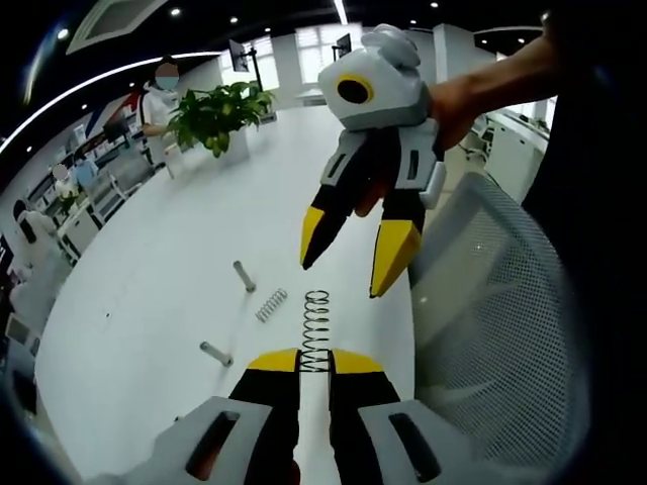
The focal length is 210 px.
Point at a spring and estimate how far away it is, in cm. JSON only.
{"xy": [319, 346], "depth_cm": 23.8}
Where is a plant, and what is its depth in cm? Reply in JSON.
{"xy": [214, 113], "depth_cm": 51.2}
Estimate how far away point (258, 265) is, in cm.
33.9
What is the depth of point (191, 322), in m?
0.273
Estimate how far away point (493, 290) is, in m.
0.187
